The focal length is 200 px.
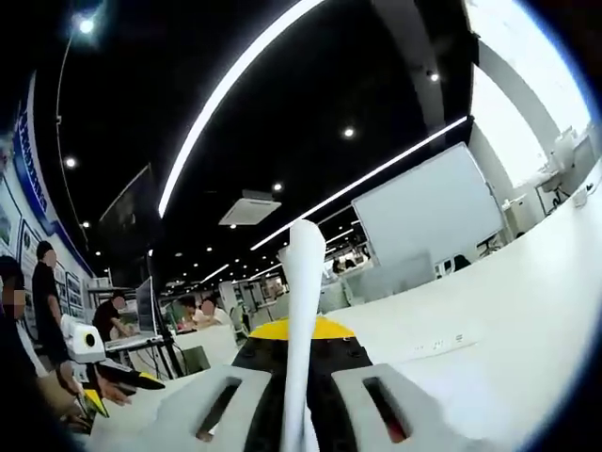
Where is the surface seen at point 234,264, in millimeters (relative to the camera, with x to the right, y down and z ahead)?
(-1925, 1017, 5471)

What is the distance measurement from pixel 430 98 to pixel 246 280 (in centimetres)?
606.3

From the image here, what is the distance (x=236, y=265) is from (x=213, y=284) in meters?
1.013

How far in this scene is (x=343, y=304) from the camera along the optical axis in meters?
3.441

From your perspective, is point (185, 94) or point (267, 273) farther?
point (267, 273)

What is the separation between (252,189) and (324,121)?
1744 mm

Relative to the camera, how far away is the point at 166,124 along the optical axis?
167.1cm

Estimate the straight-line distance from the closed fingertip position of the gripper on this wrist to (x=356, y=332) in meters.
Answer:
0.537

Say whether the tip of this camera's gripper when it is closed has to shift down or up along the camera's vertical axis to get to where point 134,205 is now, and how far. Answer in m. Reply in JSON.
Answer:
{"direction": "up", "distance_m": 0.160}

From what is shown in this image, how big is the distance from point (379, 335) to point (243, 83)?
2.347 metres

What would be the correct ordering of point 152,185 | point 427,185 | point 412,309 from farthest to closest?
1. point 427,185
2. point 152,185
3. point 412,309

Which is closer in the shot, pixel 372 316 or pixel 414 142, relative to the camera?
pixel 372 316

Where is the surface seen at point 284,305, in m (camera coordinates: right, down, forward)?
(-0.212, 0.974, 2.393)

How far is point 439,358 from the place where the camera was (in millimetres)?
217

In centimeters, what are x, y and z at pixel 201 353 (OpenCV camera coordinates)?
(-95.8, 120.0, 146.0)

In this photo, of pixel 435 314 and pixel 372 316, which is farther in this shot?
pixel 372 316

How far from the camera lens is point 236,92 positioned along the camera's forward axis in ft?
5.645

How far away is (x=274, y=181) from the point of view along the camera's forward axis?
3521 millimetres

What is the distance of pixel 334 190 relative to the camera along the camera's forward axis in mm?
4453

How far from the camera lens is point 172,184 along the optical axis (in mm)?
2075

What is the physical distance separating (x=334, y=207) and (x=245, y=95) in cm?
381.9

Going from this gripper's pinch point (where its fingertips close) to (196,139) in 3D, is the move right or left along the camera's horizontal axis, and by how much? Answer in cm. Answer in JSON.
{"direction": "left", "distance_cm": 106.8}

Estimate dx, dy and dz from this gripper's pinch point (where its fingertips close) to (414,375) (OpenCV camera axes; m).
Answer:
(0.169, 0.178, 0.085)

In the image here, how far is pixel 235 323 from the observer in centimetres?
248.3

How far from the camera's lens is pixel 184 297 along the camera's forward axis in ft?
16.633

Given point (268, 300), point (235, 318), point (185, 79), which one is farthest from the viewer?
point (268, 300)

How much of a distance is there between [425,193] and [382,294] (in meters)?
0.648
